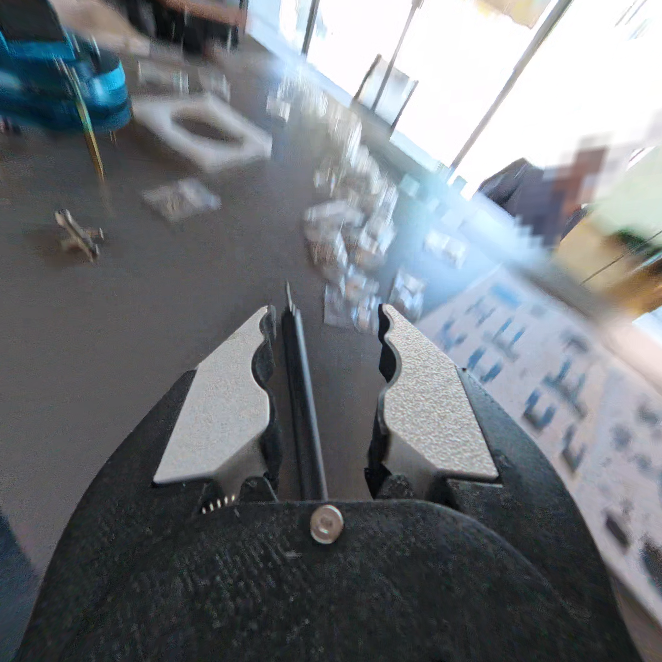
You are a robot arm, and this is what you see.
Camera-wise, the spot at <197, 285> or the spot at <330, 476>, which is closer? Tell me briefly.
The spot at <330, 476> is the nearer one.
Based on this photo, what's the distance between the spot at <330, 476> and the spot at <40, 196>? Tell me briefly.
Roughly 0.312 metres.
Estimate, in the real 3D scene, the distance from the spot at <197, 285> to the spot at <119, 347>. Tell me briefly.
Looks like 0.073 metres.
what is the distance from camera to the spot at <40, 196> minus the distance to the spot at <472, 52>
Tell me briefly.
Close to -2.396 metres.
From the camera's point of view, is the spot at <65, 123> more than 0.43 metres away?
No
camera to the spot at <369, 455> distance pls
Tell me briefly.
It's 0.199 metres away.
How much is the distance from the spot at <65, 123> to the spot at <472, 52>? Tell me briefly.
That's roughly 3.772 metres.
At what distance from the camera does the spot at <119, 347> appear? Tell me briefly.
That's 0.182 metres.
